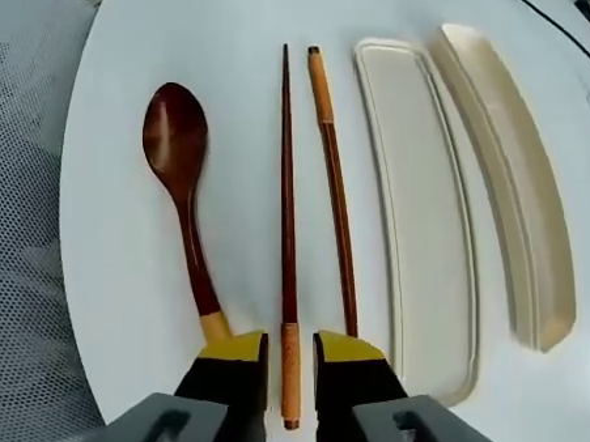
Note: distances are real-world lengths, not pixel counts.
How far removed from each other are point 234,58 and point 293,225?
0.122m

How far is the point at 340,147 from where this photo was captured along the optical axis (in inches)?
5.89

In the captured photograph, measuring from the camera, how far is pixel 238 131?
0.151 metres

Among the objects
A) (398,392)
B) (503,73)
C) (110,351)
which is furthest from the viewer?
(503,73)

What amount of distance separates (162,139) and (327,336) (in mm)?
127

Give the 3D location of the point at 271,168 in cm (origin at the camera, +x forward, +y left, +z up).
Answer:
(14.6, 1.3, 2.8)

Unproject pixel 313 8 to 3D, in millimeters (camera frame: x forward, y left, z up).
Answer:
(176, -17, 172)

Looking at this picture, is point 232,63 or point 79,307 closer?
point 79,307

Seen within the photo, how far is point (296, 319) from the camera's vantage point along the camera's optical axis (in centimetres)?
12.8

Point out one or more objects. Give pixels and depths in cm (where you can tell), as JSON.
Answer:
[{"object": "dark wooden spoon", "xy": [179, 160], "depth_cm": 13.5}, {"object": "pale cutlery case tray", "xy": [421, 205], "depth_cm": 14.3}, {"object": "black cable", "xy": [560, 29]}, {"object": "white table", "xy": [245, 9], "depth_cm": 17.5}]

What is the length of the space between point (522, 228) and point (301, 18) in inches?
8.41

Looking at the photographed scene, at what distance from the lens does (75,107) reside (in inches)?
6.14

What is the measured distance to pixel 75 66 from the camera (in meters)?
0.182

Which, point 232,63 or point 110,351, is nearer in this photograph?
point 110,351

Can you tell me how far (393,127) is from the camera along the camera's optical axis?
0.500 feet

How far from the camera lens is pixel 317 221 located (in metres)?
0.141

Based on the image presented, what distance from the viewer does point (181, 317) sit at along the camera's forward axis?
130 mm

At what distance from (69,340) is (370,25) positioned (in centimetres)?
35.9
